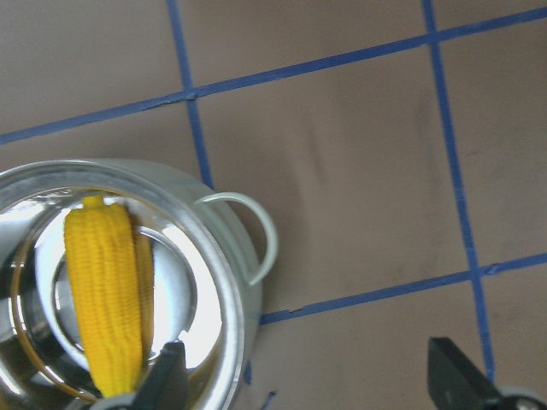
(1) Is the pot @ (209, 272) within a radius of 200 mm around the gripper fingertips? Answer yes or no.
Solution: Yes.
